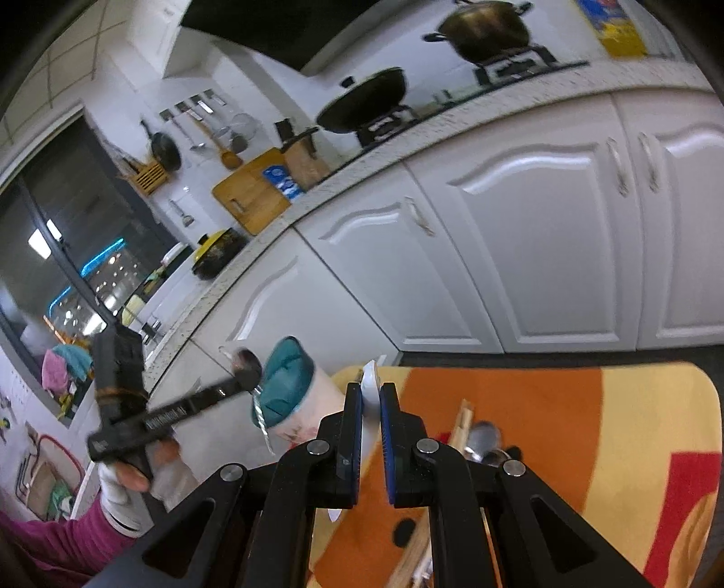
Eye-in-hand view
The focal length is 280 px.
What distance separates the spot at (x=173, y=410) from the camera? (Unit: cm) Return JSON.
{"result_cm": 16.4}
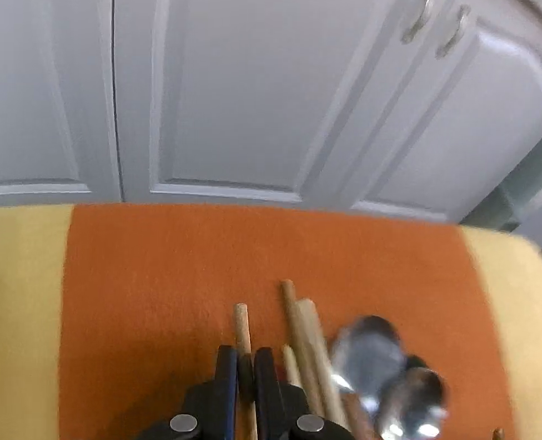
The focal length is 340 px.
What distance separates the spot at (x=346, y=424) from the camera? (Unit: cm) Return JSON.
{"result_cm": 12.6}
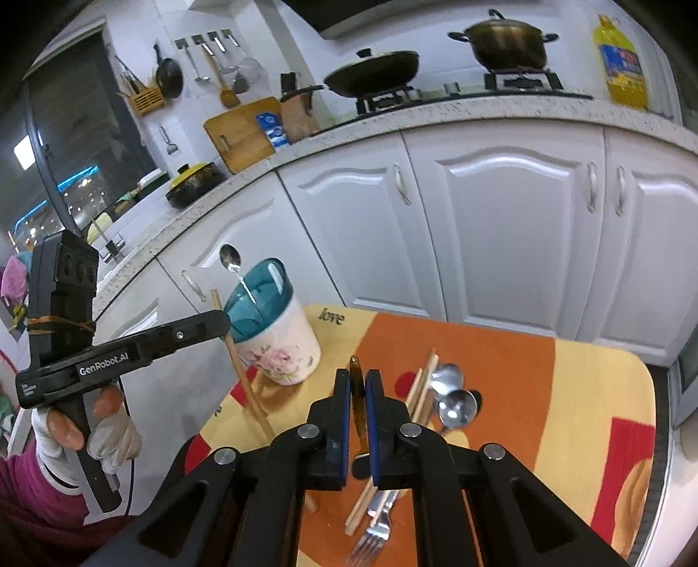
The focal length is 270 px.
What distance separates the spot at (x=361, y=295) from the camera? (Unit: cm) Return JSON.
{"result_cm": 105.1}
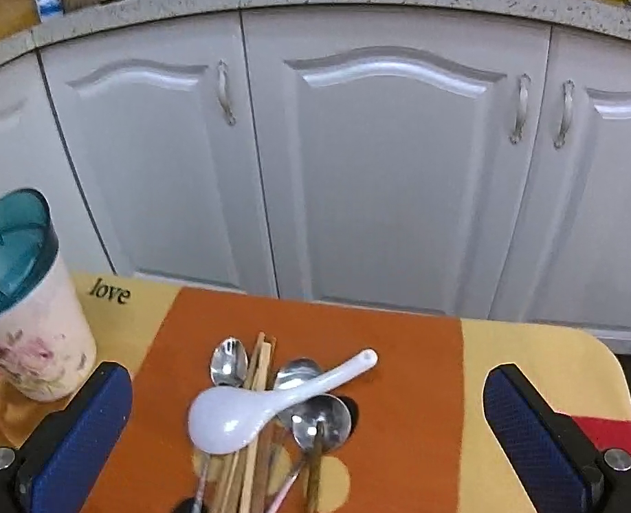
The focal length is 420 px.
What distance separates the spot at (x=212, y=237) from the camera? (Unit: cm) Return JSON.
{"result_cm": 85.3}
